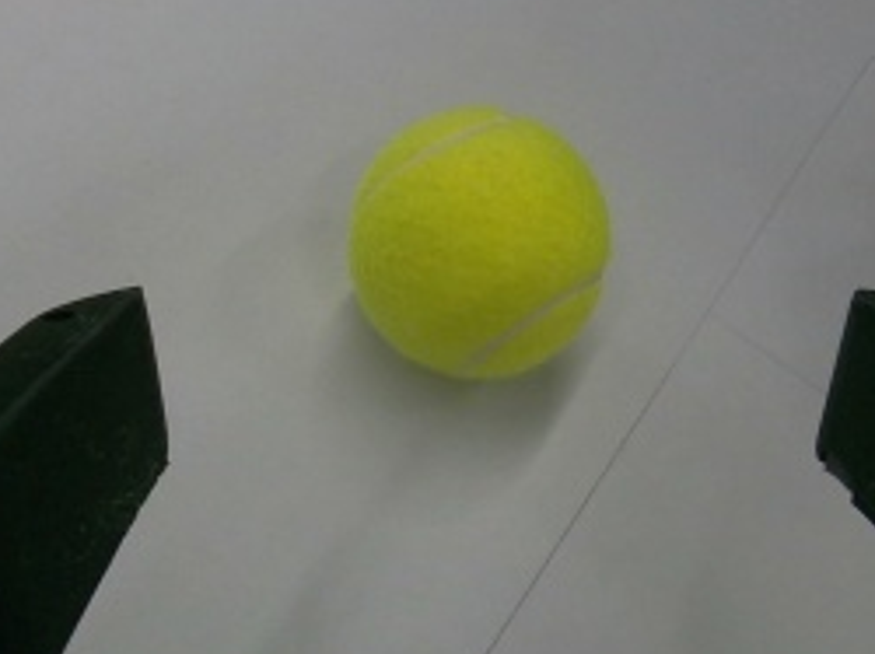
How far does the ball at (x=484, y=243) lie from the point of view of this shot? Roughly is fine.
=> 16 centimeters, roughly.
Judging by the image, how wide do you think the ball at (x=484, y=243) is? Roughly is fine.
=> Maybe 6 centimeters.
